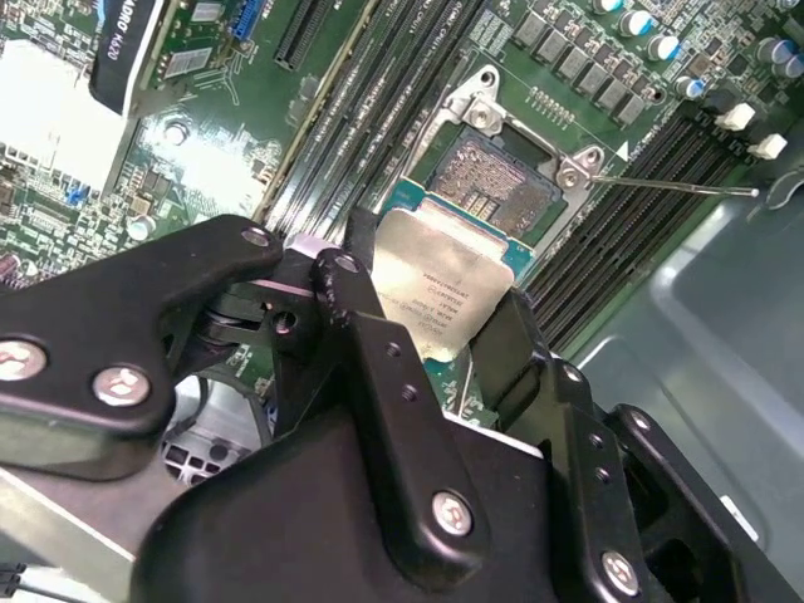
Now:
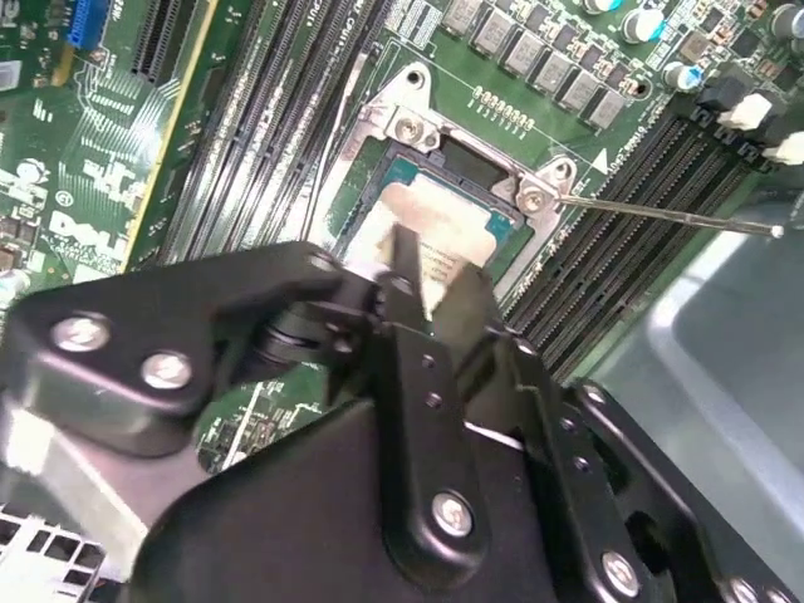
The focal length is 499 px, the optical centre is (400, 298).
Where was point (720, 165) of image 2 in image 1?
[715, 157]
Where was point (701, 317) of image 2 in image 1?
[695, 278]
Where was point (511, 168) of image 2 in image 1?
[555, 152]
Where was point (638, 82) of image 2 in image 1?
[656, 90]
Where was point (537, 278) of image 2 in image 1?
[566, 243]
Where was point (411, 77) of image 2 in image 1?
[484, 76]
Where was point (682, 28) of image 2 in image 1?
[691, 51]
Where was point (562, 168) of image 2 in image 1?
[592, 155]
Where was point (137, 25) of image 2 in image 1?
[281, 25]
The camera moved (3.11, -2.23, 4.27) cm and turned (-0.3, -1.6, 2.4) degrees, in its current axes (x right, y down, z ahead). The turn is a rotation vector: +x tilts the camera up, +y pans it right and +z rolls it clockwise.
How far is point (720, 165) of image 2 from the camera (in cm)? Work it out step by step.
In image 1: (715, 157)
Lens distortion: small
Without the rotation = (715, 157) rotated by (0.3, 1.6, -2.4) degrees = (729, 138)
Shift in y = 138 - 165 = -27 px
Pixels from centre = 138 - 298 = -160 px
Depth = (focal length · move down - pixels from centre · move ahead) / shift = (499 · (-2.23) - (-160) · 4.27) / (-27) = (-1112.77 - (-683.2)) / (-27) = -429.57 / (-27) = 15.9 cm
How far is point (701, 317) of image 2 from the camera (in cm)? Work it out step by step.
In image 1: (695, 278)
Lens distortion: small
Without the rotation = (695, 278) rotated by (0.3, 1.6, -2.4) degrees = (713, 262)
Shift in y = 262 - 317 = -55 px
Pixels from centre = 262 - 298 = -36 px
Depth = (focal length · move down - pixels from centre · move ahead) / shift = (499 · (-2.23) - (-36) · 4.27) / (-55) = (-1112.77 - (-153.72)) / (-55) = -959.05 / (-55) = 17.4 cm
